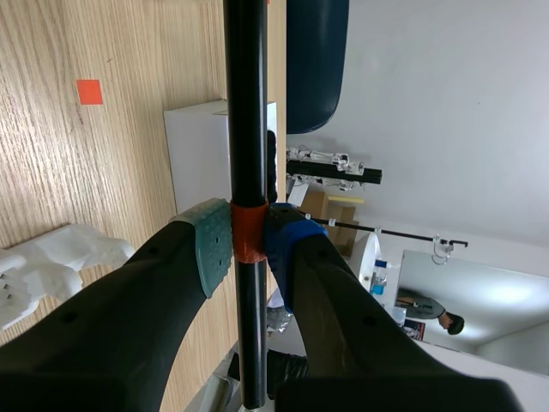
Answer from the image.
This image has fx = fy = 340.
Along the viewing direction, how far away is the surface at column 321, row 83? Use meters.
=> 0.625
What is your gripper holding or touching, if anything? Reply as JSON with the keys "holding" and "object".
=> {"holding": true, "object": "black rod with an orange-red band"}
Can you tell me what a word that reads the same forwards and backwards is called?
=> A palindrome
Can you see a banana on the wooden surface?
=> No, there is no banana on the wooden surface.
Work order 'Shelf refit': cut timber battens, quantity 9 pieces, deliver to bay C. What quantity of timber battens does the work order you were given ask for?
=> The work order asks for 9 pieces.
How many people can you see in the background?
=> You can see one person in the background.
